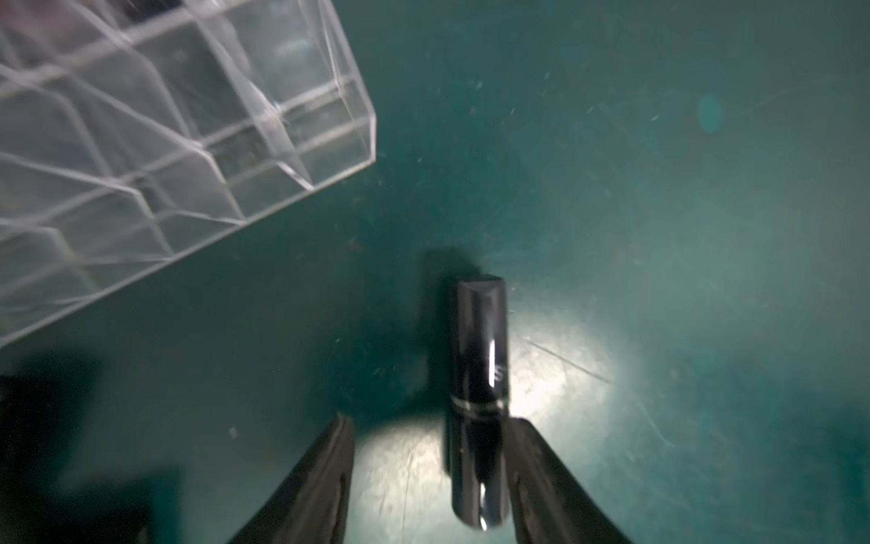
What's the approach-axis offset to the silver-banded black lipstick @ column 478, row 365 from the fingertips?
Around 0.9 centimeters
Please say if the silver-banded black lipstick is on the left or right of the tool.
Right
